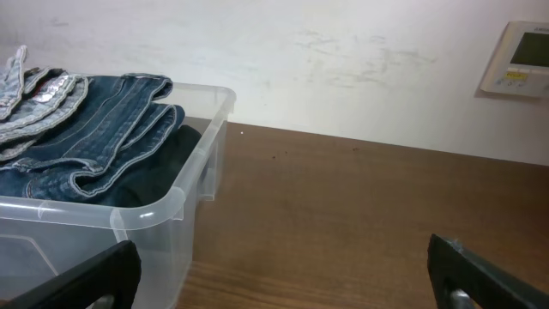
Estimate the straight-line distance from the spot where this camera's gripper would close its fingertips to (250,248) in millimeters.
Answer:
241

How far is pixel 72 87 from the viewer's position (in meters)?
0.30

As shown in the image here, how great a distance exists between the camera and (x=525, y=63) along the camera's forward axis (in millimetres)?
495

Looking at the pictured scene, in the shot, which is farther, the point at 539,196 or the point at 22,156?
the point at 539,196

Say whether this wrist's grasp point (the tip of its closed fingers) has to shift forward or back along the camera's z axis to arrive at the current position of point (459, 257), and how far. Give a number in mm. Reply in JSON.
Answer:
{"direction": "back", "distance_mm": 20}

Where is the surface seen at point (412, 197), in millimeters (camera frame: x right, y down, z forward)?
(226, 72, 446)

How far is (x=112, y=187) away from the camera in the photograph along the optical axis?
23.0 centimetres

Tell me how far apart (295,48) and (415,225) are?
38.4cm

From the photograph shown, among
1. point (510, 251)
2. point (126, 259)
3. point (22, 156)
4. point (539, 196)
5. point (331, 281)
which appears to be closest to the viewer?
point (126, 259)

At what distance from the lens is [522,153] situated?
23.11 inches

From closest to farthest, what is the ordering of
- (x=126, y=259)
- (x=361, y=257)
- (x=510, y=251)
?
(x=126, y=259) < (x=361, y=257) < (x=510, y=251)

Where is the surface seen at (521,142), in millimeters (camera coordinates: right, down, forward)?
(523, -24, 576)

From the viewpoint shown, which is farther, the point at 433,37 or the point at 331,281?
the point at 433,37

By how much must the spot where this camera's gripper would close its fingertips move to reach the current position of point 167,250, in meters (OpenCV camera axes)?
(-0.080, 0.040, 0.119)

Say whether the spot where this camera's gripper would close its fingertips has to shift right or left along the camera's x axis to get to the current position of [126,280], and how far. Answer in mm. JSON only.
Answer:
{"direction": "left", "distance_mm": 43}

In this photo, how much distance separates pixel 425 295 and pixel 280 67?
457 mm

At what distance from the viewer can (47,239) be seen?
0.19 m

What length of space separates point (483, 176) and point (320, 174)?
1.067 ft

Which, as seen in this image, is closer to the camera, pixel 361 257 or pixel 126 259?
pixel 126 259

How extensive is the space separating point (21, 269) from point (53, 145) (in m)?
0.10

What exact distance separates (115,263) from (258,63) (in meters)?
0.54

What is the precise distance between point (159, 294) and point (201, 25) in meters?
0.50

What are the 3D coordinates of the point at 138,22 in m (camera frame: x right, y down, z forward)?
(-0.275, -0.269, 0.569)

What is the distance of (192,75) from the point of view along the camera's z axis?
60.8 centimetres

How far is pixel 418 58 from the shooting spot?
1.742 feet

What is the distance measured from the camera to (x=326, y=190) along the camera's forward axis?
443mm

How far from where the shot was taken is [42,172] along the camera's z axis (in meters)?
0.21
